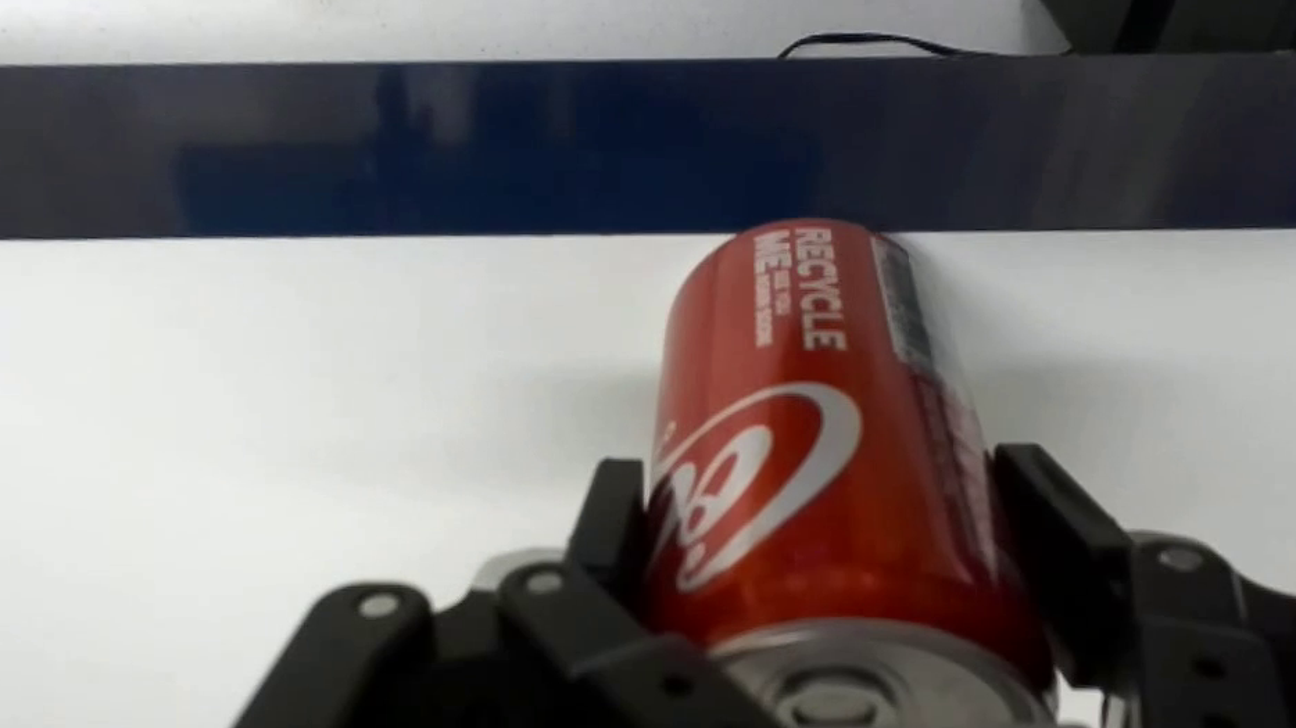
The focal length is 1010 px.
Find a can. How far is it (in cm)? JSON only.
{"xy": [826, 570], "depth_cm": 12.5}
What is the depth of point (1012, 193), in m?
0.209
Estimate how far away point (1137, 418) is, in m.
0.233
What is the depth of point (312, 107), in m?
0.236
